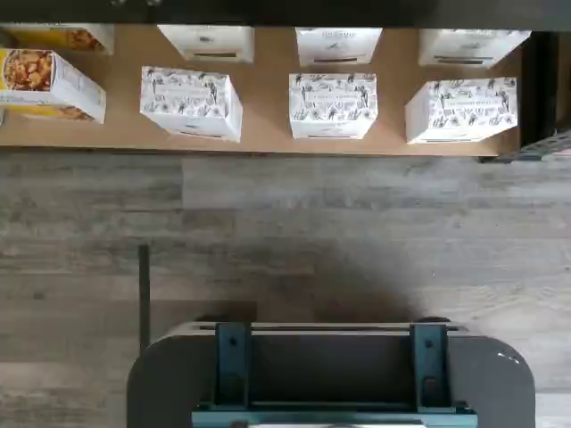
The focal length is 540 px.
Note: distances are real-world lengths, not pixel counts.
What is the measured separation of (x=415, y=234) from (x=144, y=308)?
518mm

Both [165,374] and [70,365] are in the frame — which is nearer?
[165,374]

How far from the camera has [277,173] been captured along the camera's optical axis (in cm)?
98.8

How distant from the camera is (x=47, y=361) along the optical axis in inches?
39.55

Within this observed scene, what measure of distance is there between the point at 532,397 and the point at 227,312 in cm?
53.1

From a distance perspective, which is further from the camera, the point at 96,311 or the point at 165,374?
the point at 96,311

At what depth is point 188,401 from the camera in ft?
2.202

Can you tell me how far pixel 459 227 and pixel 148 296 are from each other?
58.5cm

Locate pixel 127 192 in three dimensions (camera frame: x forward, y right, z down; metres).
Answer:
(0.995, -0.306, -0.058)

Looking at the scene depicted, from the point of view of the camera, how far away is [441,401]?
25.89 inches

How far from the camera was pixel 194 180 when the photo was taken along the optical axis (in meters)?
0.992

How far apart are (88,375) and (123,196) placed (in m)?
0.338

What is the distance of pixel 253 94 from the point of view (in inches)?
35.46

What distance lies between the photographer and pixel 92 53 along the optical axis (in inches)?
35.41

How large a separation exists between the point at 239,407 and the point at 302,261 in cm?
39.4

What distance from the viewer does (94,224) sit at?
997 millimetres

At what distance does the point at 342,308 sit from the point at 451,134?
0.375 metres

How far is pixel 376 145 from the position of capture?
2.954 ft

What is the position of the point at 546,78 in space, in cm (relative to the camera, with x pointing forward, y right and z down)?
(82.5, 38.6, -22.1)

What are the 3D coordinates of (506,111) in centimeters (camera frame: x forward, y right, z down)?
(74.0, 29.1, -15.3)

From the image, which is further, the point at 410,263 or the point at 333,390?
the point at 410,263
